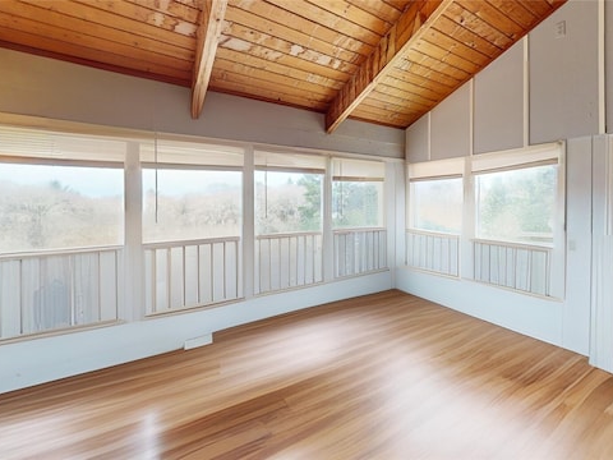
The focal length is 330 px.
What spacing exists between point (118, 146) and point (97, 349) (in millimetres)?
1848

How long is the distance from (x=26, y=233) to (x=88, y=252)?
446 millimetres

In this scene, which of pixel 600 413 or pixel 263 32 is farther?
pixel 263 32

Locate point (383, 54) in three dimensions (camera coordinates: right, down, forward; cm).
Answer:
(79, -176, 324)

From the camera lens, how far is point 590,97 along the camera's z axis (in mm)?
2718

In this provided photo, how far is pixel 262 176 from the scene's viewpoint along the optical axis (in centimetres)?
414

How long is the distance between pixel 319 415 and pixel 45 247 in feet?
8.75

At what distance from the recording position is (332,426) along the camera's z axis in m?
2.13

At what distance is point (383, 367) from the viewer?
286 cm

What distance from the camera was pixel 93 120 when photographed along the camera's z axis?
3077mm

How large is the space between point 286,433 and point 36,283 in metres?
2.45

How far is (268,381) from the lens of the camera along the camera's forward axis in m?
2.73

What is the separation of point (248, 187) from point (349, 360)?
225 cm

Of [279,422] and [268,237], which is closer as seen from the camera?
[279,422]

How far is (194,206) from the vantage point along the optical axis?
3698mm

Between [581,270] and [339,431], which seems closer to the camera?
[339,431]

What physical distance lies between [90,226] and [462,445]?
3.41 m

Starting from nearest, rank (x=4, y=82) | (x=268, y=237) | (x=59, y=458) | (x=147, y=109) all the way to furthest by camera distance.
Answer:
(x=59, y=458) → (x=4, y=82) → (x=147, y=109) → (x=268, y=237)

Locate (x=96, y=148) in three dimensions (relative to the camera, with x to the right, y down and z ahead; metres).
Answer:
(-1.86, -0.73, 3.17)

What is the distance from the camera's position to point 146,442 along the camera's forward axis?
211cm

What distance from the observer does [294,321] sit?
407 cm

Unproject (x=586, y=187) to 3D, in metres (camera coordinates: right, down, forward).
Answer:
(2.61, -0.40, 2.82)

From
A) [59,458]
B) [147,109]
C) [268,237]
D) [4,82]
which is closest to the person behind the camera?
[59,458]
